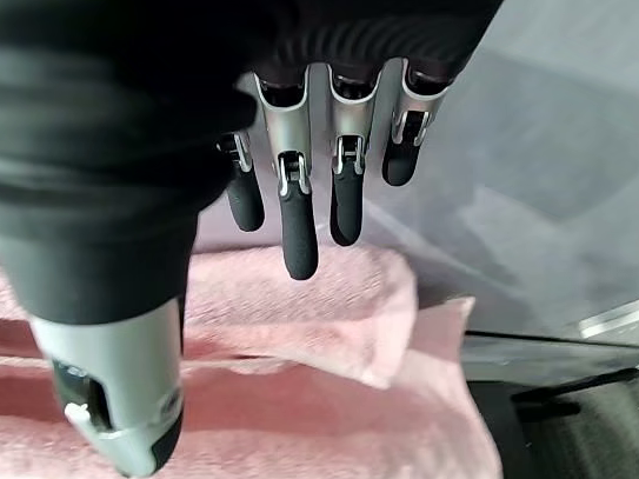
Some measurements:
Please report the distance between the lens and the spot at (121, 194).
Roughly 51 millimetres from the viewpoint.
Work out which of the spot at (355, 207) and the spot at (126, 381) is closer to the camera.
Going with the spot at (126, 381).
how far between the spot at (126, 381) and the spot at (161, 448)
I'd say 31 millimetres.
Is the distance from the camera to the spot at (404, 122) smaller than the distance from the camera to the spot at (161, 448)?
No.
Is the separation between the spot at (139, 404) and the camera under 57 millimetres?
No.
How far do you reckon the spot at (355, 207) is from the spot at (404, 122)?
It comes to 37 millimetres.
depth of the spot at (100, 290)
I'd say 58 millimetres.
